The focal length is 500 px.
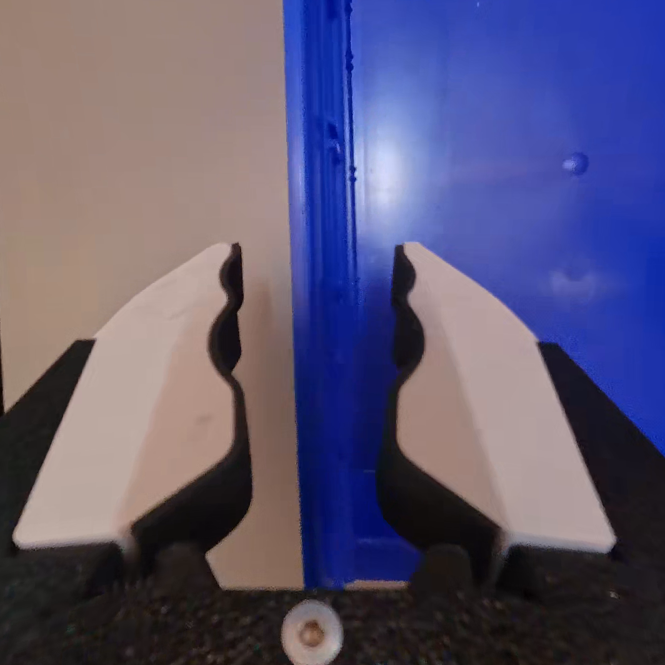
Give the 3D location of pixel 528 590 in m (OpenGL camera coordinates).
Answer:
(0.022, -0.029, -0.062)

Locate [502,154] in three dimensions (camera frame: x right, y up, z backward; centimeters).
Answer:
(7.1, 7.6, -20.6)

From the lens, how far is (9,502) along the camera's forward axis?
0.066m

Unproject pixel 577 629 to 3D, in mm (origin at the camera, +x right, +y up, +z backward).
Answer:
(25, -30, -56)

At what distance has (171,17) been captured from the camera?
0.203m

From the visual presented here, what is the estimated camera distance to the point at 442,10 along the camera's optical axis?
0.648 feet

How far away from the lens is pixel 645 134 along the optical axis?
0.665 ft

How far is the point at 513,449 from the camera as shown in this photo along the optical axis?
7.5 centimetres

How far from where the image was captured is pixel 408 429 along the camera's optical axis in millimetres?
77

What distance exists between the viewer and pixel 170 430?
0.248 feet

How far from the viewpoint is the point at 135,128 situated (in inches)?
8.31

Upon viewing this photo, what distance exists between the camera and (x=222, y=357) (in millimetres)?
100
